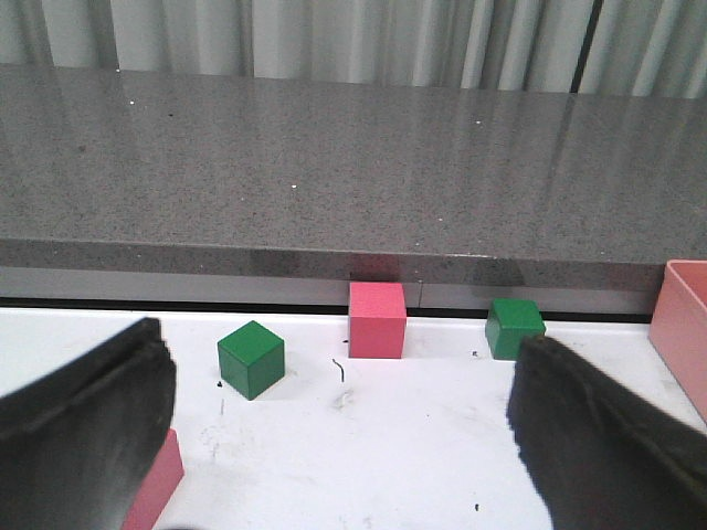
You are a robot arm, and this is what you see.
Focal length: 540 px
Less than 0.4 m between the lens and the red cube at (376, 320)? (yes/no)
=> No
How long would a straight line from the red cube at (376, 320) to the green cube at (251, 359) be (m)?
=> 0.133 m
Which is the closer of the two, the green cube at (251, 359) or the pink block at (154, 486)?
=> The pink block
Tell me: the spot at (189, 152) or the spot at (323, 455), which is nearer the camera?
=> The spot at (323, 455)
